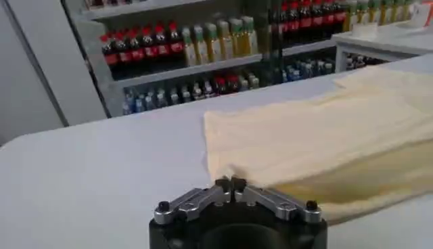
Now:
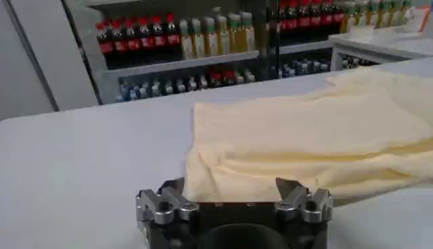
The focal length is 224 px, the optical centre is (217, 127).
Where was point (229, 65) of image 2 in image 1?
[232, 69]
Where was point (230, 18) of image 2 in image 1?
[231, 23]
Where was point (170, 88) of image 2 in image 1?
[175, 96]
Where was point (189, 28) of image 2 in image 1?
[191, 35]
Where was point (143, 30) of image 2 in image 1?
[146, 40]
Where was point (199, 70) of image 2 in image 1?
[203, 75]
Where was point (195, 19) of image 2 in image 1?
[197, 26]
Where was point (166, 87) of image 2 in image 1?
[171, 95]
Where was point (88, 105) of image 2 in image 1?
[97, 117]
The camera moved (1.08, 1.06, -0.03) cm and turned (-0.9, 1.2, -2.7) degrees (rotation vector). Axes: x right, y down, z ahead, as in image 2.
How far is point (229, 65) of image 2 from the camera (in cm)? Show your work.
Match in image 1: (232, 69)
Lens distortion: small
With the camera's turn undone = (232, 69) rotated by (0.9, -1.2, 2.7) degrees = (230, 66)
Disparity in x = 230 - 229 = 1 px, too small to triangulate
Estimated depth: about 148.1 cm
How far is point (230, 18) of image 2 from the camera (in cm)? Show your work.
Match in image 1: (231, 23)
Lens distortion: small
With the camera's turn undone = (231, 23) rotated by (0.9, -1.2, 2.7) degrees = (231, 20)
Disparity in y = 20 - 18 = 2 px, too small to triangulate
Estimated depth: about 125.8 cm
